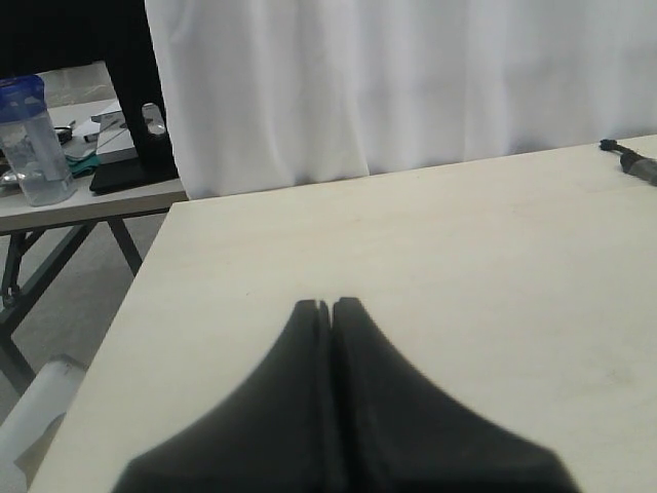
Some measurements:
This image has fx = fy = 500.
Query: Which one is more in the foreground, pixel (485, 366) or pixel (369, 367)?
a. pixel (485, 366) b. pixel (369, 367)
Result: b
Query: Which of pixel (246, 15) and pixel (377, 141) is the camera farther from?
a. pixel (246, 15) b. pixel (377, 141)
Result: b
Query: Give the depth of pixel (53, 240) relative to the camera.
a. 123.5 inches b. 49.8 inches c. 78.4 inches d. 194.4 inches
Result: b
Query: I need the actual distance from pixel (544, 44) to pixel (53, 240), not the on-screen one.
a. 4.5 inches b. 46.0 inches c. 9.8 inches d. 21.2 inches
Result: b
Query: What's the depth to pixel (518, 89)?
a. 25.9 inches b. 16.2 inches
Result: a
